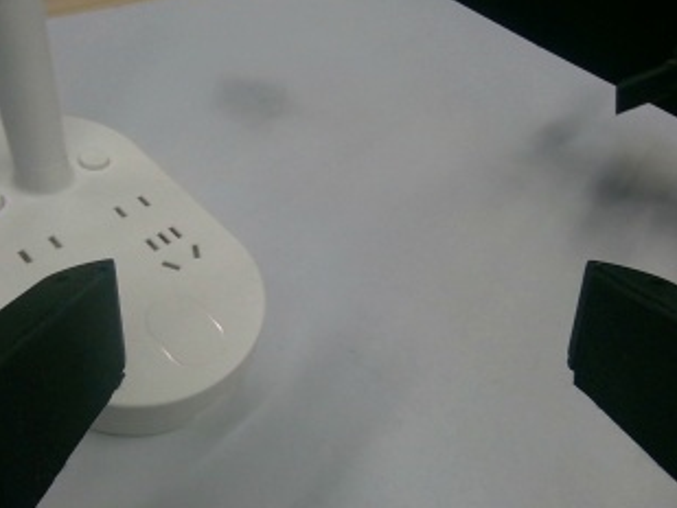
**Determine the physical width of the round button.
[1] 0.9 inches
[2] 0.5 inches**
[1] 0.9 inches

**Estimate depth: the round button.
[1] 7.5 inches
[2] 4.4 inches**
[1] 7.5 inches

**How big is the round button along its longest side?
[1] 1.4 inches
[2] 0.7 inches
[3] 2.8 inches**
[1] 1.4 inches

